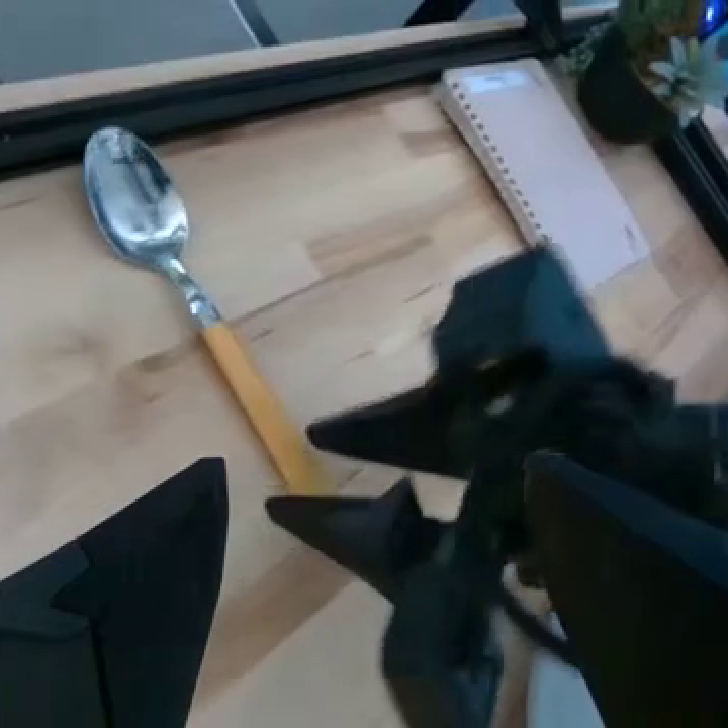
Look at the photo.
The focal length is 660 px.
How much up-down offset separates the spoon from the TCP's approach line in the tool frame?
Up 0.026 metres

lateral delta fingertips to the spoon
Left 0.091 metres

